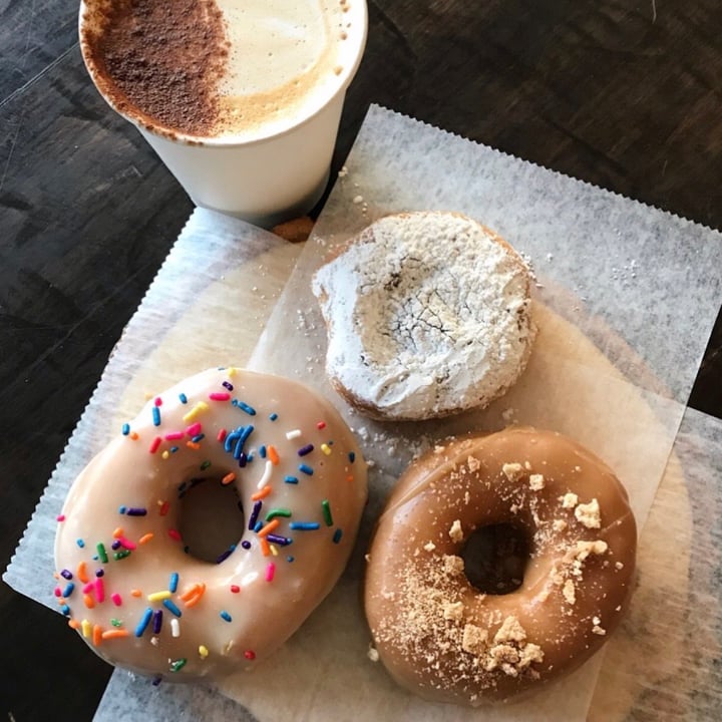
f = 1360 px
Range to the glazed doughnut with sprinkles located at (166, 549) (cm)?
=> about 41.4 cm
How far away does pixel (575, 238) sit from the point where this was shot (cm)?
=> about 45.3 cm
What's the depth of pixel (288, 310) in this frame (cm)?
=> about 45.0 cm
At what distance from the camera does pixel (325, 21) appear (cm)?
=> about 39.6 cm
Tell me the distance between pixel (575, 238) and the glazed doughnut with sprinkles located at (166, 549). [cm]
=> about 16.8 cm
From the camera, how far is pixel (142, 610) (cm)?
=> about 40.5 cm
